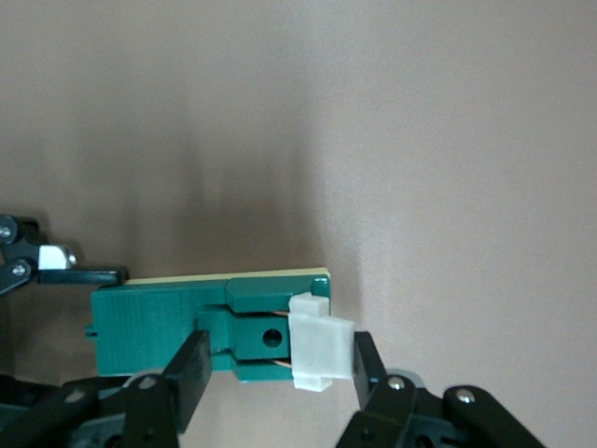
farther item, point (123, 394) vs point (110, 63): point (110, 63)
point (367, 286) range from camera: 21.0 centimetres
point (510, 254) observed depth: 21.2 centimetres
